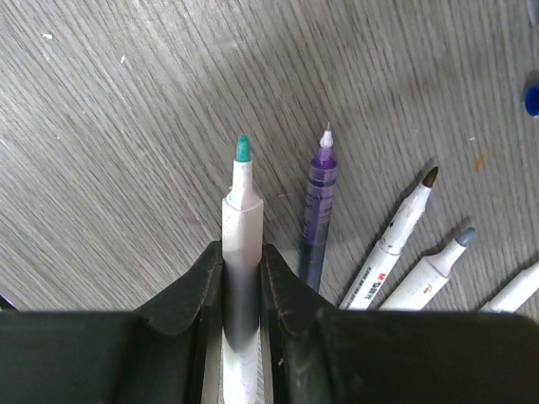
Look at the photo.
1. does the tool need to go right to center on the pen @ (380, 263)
Yep
